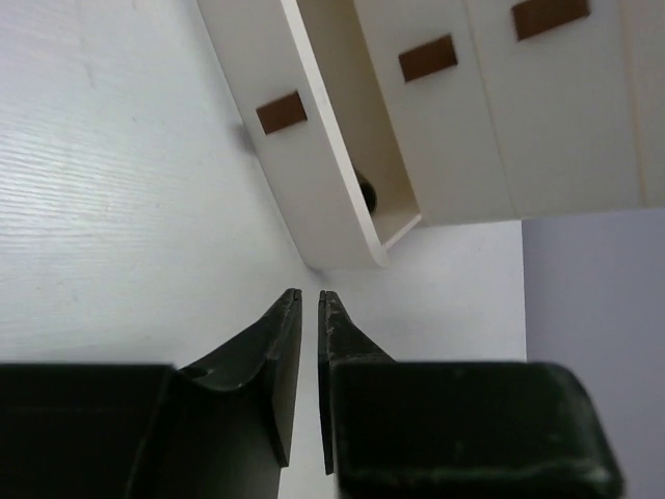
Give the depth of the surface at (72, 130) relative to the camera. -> About 0.228 metres.
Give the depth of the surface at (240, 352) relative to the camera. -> About 0.091 metres.
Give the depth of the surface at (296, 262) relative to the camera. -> About 0.347 metres.
